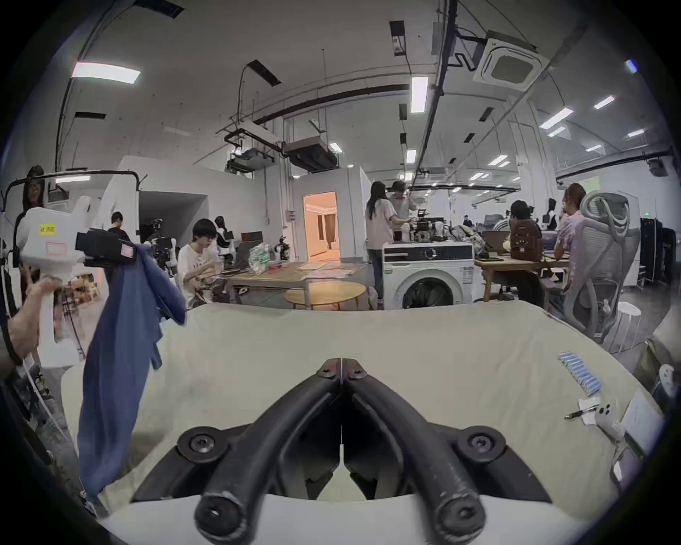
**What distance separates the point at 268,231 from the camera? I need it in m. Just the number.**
5.97

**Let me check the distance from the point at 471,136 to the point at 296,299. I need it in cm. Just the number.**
890

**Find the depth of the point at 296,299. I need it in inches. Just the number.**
67

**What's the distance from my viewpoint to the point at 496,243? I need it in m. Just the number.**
1.20

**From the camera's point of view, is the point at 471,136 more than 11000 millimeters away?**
nope

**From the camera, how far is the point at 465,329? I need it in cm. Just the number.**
65

